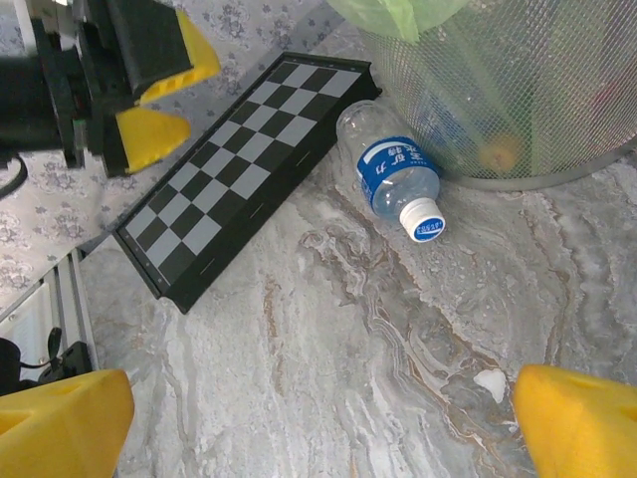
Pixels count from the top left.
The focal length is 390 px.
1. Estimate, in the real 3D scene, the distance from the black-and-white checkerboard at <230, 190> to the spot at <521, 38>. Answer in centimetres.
31.8 cm
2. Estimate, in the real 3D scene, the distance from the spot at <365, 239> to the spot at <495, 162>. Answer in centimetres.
12.9 cm
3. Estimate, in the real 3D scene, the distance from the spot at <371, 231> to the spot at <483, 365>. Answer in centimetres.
15.5 cm
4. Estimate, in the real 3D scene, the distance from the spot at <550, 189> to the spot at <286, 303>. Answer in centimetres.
24.8 cm
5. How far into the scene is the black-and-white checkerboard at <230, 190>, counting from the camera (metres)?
0.442 m
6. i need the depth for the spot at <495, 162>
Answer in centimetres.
30.9 cm
